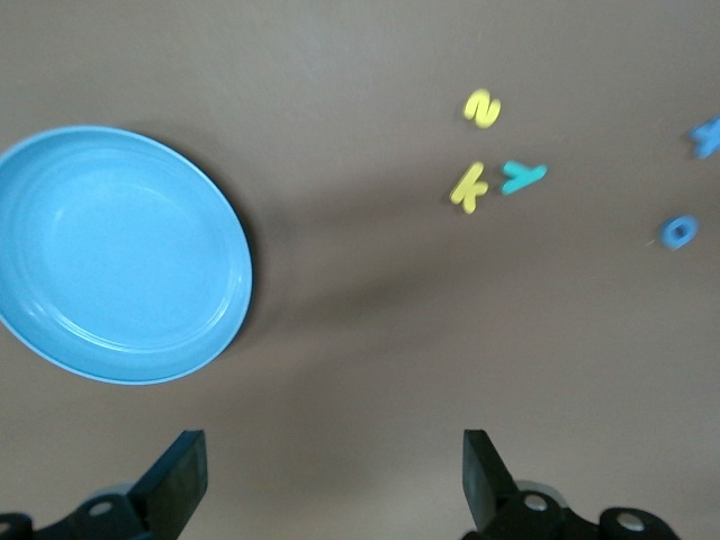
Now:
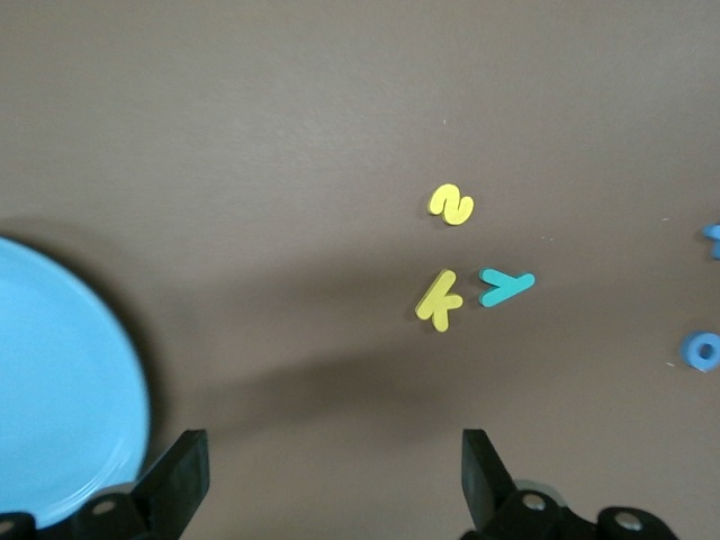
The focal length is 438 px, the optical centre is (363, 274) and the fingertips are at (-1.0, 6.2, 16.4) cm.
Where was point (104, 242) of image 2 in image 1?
[212, 141]
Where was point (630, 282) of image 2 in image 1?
[623, 176]
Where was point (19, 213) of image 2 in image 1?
[145, 115]
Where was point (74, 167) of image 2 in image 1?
[186, 78]
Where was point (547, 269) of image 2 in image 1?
[556, 163]
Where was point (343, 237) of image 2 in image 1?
[395, 137]
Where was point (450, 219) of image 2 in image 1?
[480, 121]
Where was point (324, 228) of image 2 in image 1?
[380, 130]
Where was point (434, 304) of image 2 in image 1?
[465, 191]
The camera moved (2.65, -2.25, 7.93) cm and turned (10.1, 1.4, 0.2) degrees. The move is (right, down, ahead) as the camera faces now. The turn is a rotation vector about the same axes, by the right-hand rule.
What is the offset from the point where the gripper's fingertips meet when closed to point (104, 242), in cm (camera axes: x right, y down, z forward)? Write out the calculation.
In image 1: (212, 141)
Lens distortion: small
With the camera's turn undone = (212, 141) rotated by (-10.1, -1.4, -0.2) degrees = (205, 222)
Disparity in x = 205 - 104 = 101 px
Pixels from centre = 205 - 363 = -158 px
Depth = (focal length · move right - pixels from centre · move ahead) / disparity = (438 · 2.65 - (-158) · 7.93) / 101 = (1160.7 - (-1252.94)) / 101 = 2413.64 / 101 = 23.9 cm
Right of the camera ≈ -14.3 cm
Down from the camera ≈ -1.8 cm
Offset = (right, down, depth) - fingertips = (-14.3, -1.8, 23.9) - (-1.0, 6.2, 16.4) = (-13.3, -8.0, 7.5) cm
Is that point where the fingertips would close? no
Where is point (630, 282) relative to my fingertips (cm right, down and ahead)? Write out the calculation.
In image 1: (623, 176)
Lens distortion: small
With the camera's turn undone = (623, 176) rotated by (-10.1, -1.4, -0.2) degrees = (603, 255)
Disparity in x = 603 - 630 = -27 px
Pixels from centre = 603 - 363 = 240 px
Depth = (focal length · move right - pixels from centre · move ahead) / disparity = (438 · 2.65 - 240 · 7.93) / (-27) = (1160.7 - 1903.2) / (-27) = -742.5 / (-27) = 27.5 cm
Right of the camera ≈ 17.0 cm
Down from the camera ≈ 0.5 cm
Offset = (right, down, depth) - fingertips = (17.0, 0.5, 27.5) - (-1.0, 6.2, 16.4) = (18.0, -5.7, 11.1) cm
Is that point where the fingertips would close? no
